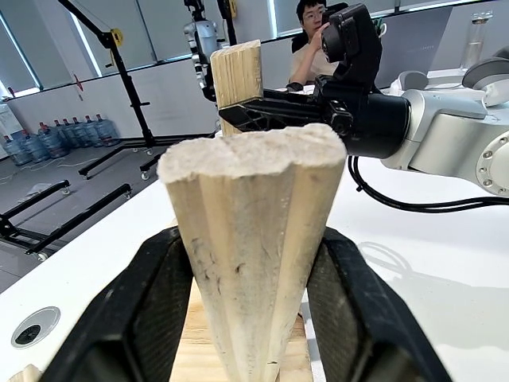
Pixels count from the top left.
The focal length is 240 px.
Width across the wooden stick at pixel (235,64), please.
It measures about 0.037 meters.
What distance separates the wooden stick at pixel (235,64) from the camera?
It's roughly 0.177 meters from the lens.
